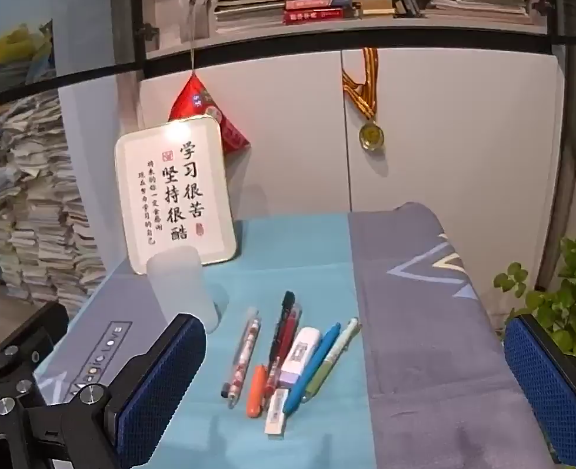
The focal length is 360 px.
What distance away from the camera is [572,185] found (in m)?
0.730

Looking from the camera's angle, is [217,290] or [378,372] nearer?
[378,372]

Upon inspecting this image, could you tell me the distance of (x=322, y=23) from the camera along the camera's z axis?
2.295ft

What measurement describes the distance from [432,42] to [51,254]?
4.851 ft

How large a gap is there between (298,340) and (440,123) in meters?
0.603

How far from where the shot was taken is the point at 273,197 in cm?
89.9

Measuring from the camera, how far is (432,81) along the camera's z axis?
2.284ft

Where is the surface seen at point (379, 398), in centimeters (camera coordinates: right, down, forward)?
(8.1, 15.9, 31.5)

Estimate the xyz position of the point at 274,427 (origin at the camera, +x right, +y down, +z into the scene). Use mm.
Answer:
(-19, 173, 295)

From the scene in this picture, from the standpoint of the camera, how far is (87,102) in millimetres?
803

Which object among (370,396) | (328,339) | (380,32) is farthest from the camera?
(380,32)

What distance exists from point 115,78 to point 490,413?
95.4cm

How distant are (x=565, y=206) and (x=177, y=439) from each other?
1.001m

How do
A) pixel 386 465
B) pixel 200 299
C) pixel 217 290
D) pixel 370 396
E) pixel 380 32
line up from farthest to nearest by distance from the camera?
pixel 380 32 → pixel 217 290 → pixel 200 299 → pixel 370 396 → pixel 386 465

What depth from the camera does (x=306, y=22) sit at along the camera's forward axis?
0.713 m

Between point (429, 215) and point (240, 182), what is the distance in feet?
1.538

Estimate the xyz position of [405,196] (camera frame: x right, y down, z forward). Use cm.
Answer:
(28.1, -9.0, 83.3)

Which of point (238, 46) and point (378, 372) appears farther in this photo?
point (238, 46)

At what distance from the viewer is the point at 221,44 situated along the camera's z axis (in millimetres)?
770

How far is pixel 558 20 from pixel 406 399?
0.857 m

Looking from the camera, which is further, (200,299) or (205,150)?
(205,150)

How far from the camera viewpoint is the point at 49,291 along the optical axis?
4.386 feet

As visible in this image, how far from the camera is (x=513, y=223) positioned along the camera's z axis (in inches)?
31.85
